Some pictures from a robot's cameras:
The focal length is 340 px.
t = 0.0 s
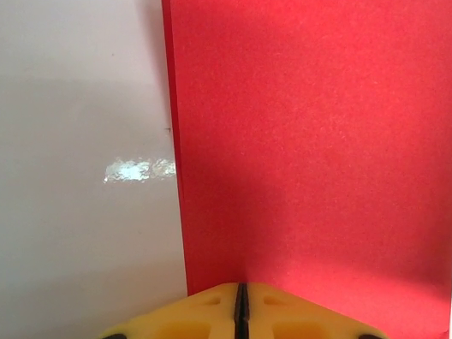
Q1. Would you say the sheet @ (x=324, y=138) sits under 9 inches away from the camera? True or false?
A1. True.

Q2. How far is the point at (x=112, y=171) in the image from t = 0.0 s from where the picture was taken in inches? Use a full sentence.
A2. The point at (x=112, y=171) in the image from t = 0.0 s lies at roughly 3.0 inches from the camera.

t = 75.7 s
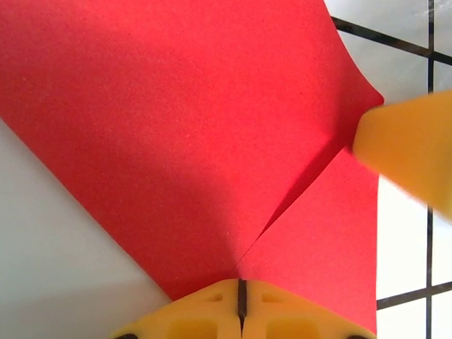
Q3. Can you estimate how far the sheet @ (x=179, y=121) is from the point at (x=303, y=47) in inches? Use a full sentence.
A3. From the point at (x=303, y=47) to the sheet @ (x=179, y=121) it is 1.9 inches.

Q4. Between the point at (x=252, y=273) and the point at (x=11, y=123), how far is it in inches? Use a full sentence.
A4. The direct distance between the point at (x=11, y=123) and the point at (x=252, y=273) works out to 2.8 inches.

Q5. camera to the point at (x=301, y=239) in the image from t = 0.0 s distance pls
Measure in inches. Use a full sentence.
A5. Relative to the camera, the point at (x=301, y=239) in the image from t = 0.0 s sits at a depth of 3.8 inches.

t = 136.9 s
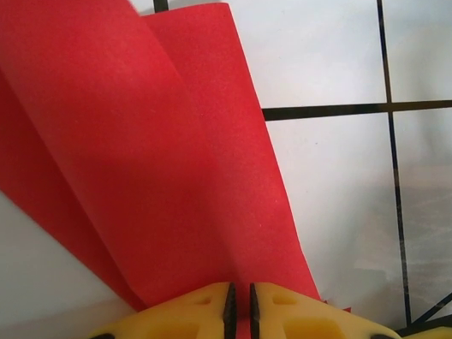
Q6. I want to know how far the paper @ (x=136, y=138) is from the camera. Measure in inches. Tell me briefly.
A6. The depth of the paper @ (x=136, y=138) is 3.0 inches.

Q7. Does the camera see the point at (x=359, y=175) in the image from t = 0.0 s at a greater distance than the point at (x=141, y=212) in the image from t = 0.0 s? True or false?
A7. True.

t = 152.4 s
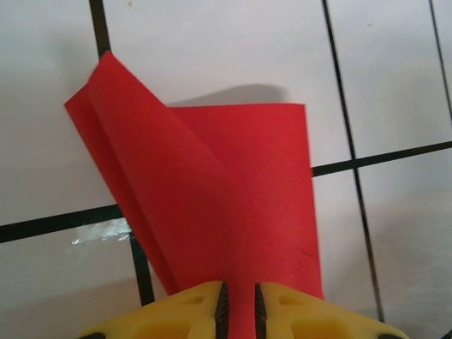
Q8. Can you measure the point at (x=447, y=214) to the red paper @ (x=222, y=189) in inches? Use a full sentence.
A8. The estimated distance from the red paper @ (x=222, y=189) to the point at (x=447, y=214) is 6.3 inches.

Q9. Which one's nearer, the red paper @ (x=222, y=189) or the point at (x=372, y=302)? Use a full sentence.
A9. Looking at the red paper @ (x=222, y=189) and the point at (x=372, y=302), the camera sits closer to the red paper @ (x=222, y=189).

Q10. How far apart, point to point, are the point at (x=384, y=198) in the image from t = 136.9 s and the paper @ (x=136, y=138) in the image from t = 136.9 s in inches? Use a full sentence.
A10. The vector from the point at (x=384, y=198) in the image from t = 136.9 s to the paper @ (x=136, y=138) in the image from t = 136.9 s has a length of 4.3 inches.

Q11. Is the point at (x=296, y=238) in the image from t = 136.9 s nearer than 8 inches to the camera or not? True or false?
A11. True.

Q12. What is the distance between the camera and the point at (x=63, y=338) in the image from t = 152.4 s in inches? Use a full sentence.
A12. The camera is separated from the point at (x=63, y=338) in the image from t = 152.4 s by 3.3 inches.

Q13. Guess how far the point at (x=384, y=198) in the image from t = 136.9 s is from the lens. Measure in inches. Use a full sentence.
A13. The camera sees the point at (x=384, y=198) in the image from t = 136.9 s at a depth of 5.5 inches.

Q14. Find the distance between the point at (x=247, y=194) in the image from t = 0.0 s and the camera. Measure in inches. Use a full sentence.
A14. The image puts the point at (x=247, y=194) in the image from t = 0.0 s at a depth of 3.5 inches.

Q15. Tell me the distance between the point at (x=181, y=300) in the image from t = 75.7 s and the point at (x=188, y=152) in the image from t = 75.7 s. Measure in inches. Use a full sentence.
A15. Between the point at (x=181, y=300) in the image from t = 75.7 s and the point at (x=188, y=152) in the image from t = 75.7 s, the distance is 1.5 inches.

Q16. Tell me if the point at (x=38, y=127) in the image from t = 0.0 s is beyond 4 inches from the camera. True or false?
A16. False.

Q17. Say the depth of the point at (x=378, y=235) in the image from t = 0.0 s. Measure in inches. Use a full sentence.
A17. From where the picture was taken, the point at (x=378, y=235) in the image from t = 0.0 s is about 4.3 inches away.

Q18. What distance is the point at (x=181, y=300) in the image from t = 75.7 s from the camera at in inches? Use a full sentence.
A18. The camera depth at the point at (x=181, y=300) in the image from t = 75.7 s is 3.1 inches.

